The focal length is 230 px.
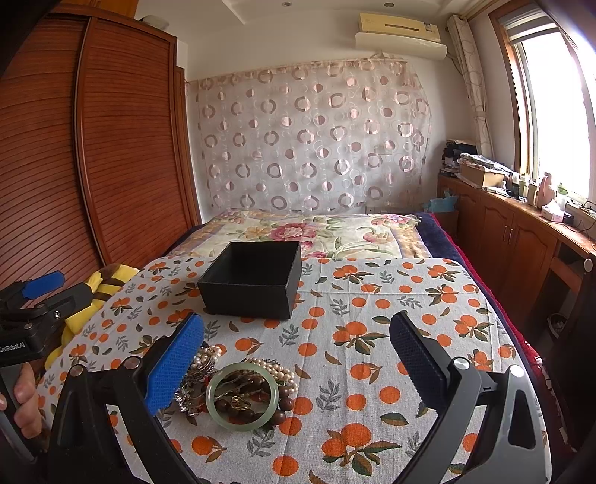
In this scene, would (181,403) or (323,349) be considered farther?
(323,349)

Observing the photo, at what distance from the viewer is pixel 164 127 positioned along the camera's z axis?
103.5 cm

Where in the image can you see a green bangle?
(241, 397)

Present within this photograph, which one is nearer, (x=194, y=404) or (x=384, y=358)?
(x=194, y=404)

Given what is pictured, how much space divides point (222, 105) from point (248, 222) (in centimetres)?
138.9

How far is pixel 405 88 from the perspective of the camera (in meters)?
1.534

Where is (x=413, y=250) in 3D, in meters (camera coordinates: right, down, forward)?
(0.551, -0.002, 0.986)

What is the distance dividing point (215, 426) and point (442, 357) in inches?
8.15

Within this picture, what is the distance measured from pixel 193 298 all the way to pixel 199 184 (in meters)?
2.220

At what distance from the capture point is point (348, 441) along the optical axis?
0.472 feet

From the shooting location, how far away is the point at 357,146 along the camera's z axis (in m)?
1.885

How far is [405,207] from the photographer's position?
2016 millimetres

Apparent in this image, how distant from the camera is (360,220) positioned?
132.0 cm

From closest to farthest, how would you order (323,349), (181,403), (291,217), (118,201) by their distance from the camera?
1. (181,403)
2. (323,349)
3. (118,201)
4. (291,217)

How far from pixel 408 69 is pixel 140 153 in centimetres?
224.8

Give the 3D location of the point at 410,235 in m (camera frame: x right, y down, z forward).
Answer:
(0.622, -0.088, 1.147)

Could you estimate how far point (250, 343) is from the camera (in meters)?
0.262

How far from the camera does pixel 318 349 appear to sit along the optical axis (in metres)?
0.247
